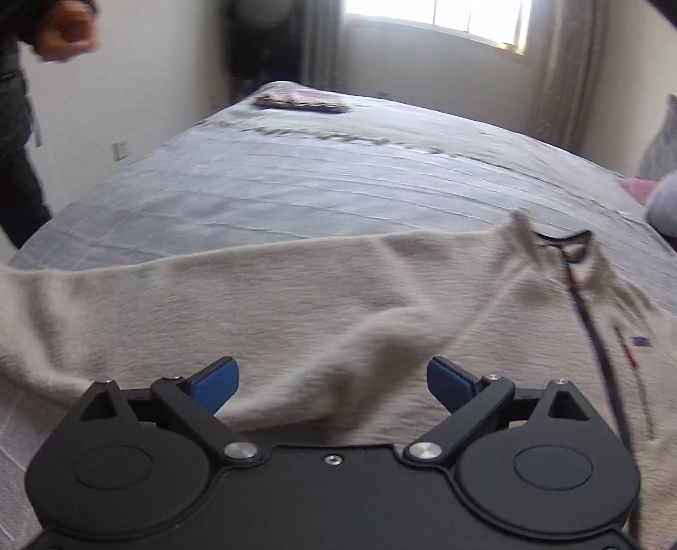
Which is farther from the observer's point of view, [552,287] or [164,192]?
[164,192]

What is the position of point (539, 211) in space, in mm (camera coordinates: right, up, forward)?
(396, 141, 488)

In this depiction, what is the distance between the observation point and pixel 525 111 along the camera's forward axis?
1.71 m

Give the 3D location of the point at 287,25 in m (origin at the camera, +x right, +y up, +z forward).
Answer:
(-0.273, 1.634, 1.451)

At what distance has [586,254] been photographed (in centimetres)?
34.2

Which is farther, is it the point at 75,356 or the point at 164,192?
the point at 164,192

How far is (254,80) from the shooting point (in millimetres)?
1701

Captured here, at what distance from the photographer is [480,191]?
0.51 meters

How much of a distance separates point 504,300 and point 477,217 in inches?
7.74

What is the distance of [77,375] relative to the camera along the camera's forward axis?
189 millimetres

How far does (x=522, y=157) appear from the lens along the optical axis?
0.78m

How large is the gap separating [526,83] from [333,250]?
2348 mm

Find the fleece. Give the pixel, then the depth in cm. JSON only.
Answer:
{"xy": [295, 296], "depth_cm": 28.1}

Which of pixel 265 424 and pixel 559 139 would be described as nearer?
pixel 265 424

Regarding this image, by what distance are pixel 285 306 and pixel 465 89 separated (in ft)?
7.47

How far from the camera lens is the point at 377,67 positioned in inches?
70.71

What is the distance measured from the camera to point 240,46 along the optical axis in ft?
4.91

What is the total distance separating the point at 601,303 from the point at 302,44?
7.059 ft

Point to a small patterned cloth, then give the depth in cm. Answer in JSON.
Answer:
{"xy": [300, 102], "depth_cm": 84.2}
